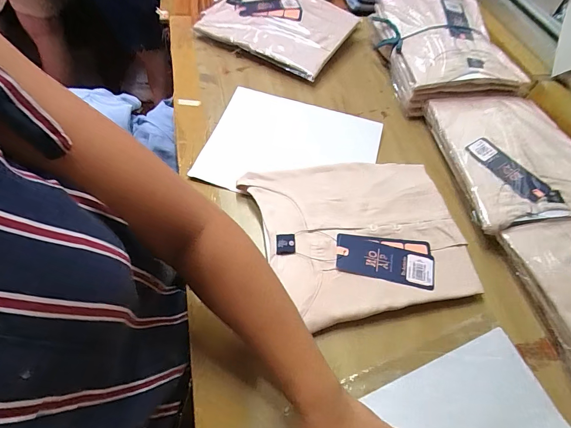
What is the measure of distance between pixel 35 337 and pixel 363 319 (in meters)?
0.295

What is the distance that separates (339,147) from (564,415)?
1.581 feet

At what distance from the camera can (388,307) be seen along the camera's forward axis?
1.201 ft

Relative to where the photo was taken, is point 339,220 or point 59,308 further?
point 339,220

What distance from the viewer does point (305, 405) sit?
0.958 ft

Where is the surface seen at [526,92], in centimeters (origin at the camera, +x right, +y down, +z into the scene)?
(42.8, -21.4, 56.0)

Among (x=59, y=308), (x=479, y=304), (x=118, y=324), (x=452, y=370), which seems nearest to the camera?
(x=59, y=308)

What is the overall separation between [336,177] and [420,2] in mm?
445

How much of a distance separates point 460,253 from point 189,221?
13.02 inches

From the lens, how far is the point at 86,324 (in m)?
0.190

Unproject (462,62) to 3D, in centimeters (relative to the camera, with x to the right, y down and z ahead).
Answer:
(29.5, -25.0, 53.6)

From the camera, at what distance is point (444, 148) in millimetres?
521

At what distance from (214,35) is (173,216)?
1.690 ft

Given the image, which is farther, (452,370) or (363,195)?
(363,195)

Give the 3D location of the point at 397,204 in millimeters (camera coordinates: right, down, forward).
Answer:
(151, -12, 436)

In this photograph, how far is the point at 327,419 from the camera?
0.289 m

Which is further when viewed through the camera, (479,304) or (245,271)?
(479,304)

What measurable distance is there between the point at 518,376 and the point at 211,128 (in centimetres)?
52.8

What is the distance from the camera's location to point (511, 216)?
415 mm

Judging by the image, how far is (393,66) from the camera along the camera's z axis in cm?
61.2

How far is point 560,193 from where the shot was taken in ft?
1.420

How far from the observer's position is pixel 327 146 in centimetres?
61.9

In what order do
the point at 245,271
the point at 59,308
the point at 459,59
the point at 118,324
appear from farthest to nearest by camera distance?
the point at 459,59, the point at 245,271, the point at 118,324, the point at 59,308
